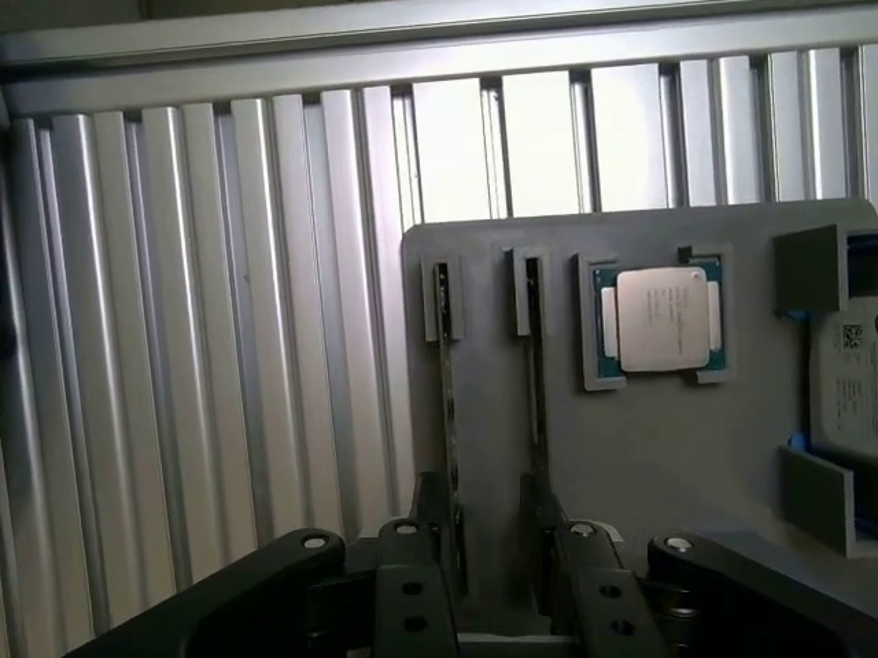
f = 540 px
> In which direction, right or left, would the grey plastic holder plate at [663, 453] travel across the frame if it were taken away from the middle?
Right.
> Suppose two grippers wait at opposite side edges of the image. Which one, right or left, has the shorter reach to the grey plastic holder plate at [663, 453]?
Right.
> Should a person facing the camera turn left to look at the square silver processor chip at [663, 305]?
Yes.
